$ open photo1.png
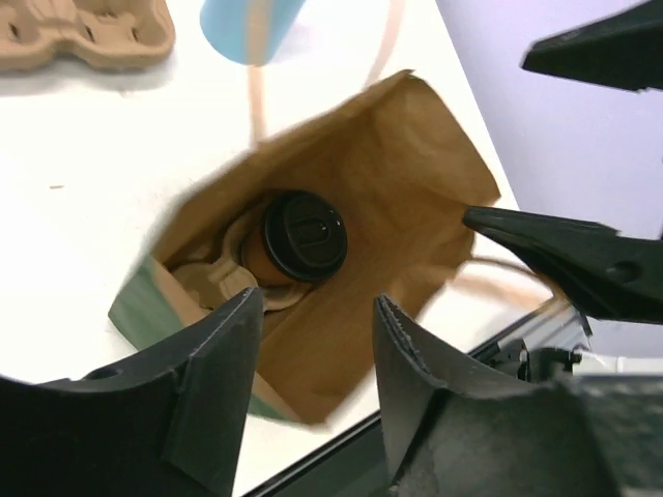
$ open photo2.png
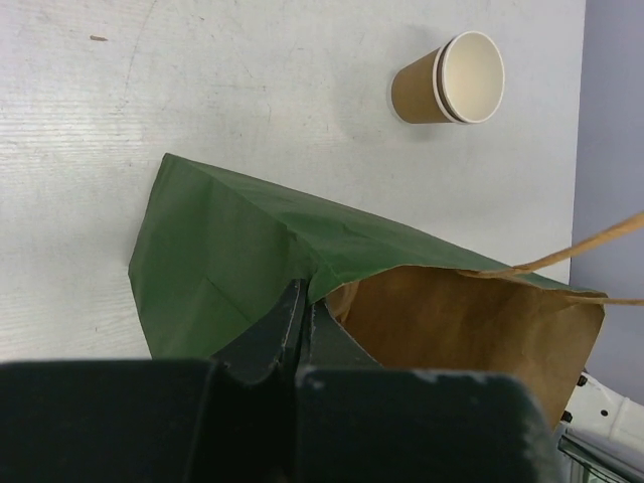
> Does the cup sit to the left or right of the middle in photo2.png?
Right.
